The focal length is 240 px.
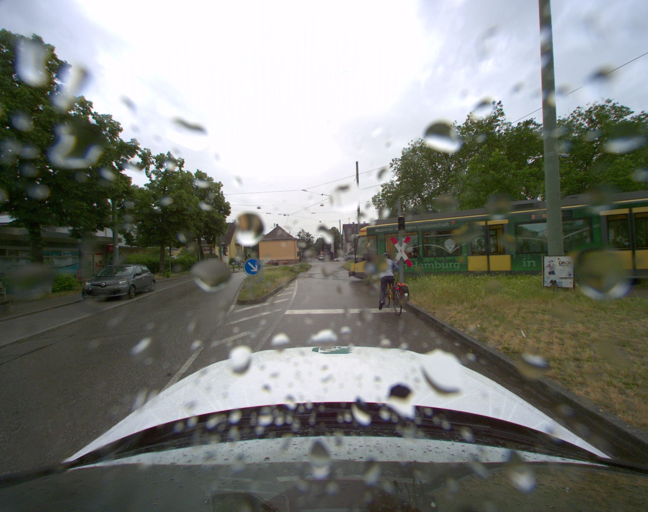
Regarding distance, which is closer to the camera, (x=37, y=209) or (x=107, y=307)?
(x=107, y=307)

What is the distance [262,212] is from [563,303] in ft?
29.3

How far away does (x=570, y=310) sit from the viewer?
5.29 metres

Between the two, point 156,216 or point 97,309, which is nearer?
point 97,309

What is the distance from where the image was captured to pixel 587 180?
26.8 meters

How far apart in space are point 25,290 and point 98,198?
18.5 feet

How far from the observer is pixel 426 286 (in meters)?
7.65

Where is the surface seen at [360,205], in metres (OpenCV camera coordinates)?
(3.46, -5.34, 26.54)

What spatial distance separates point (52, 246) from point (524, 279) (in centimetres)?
2945

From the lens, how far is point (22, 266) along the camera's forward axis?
1680 centimetres

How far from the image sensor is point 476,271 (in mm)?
10527

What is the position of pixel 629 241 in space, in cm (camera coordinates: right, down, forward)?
(1051, -45, 847)

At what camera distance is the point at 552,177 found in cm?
685

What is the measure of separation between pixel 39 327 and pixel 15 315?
2.54m

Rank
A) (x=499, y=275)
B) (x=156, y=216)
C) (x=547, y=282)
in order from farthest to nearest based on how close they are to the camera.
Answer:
(x=156, y=216) > (x=499, y=275) > (x=547, y=282)

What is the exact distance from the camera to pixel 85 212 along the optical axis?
554 inches

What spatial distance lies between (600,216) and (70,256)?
34230 mm

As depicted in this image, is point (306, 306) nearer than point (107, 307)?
Yes

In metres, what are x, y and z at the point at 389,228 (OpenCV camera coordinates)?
(2.50, -1.05, 9.94)

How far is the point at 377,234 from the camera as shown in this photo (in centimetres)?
1253

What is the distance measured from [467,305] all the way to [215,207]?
30.2 metres

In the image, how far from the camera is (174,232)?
21.7 metres

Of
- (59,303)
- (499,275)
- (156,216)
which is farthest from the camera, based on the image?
(156,216)
